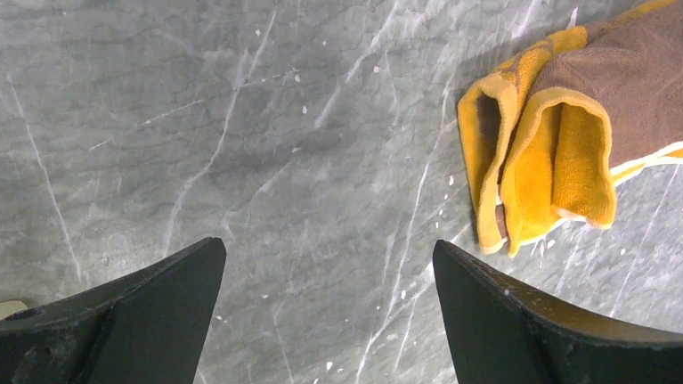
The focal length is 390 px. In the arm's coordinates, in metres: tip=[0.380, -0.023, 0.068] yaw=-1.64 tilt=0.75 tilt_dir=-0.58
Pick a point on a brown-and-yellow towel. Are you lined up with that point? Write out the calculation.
Brown-and-yellow towel: at (597, 108)
Where the gripper would land, going straight down: (281, 206)
Error right in the picture ~ 0.159 m
Error up in the picture ~ 0.054 m
Picture right, in the arm's axes = (cos(yaw), sin(yaw)) = (cos(-1.64), sin(-1.64)) = (-0.069, -0.998)
Picture up, in the arm's axes = (-sin(yaw), cos(yaw)) = (0.998, -0.069)
Move = error right * picture right + error up * picture up = 0.159 * (-0.069, -0.998) + 0.054 * (0.998, -0.069) = (0.043, -0.162) m
Goal = tip + move = (0.380, -0.023) + (0.043, -0.162) = (0.423, -0.185) m
Length of the move = sqrt(0.043**2 + (-0.162)**2) = 0.168 m
Lined up (within 0.02 m)? 0.168 >= 0.02, so no
